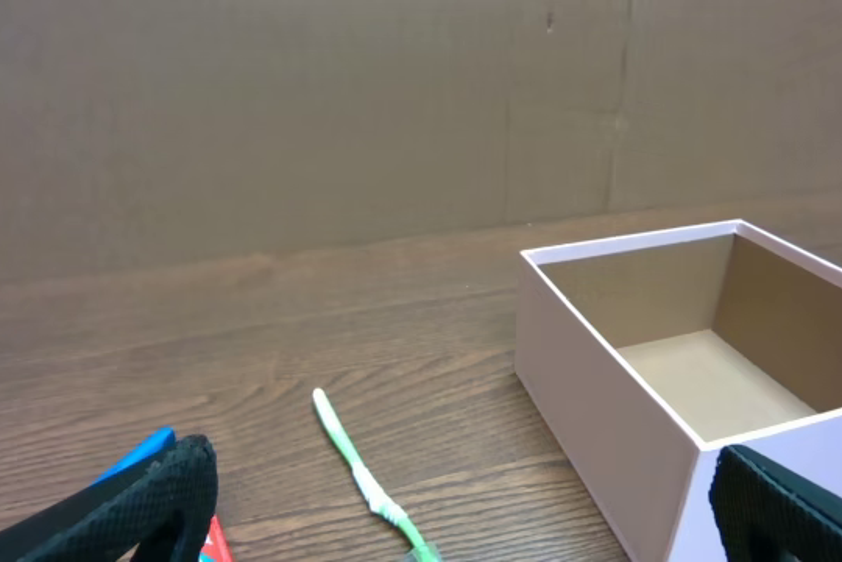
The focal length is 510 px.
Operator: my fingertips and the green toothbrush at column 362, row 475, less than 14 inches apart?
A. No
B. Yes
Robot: B
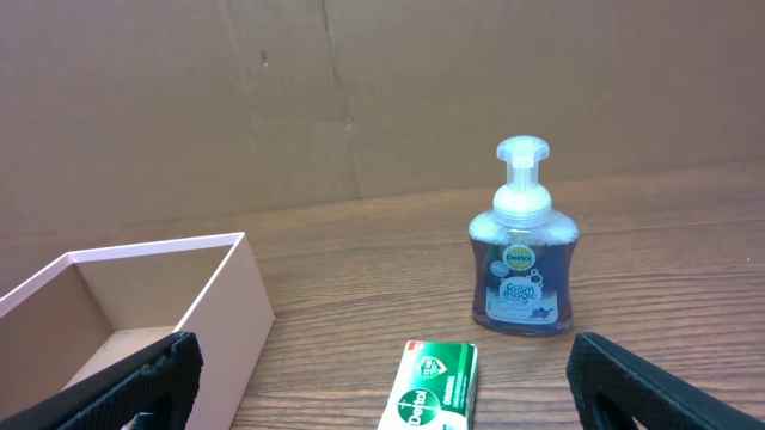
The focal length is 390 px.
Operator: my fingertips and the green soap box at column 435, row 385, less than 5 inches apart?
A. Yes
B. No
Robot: B
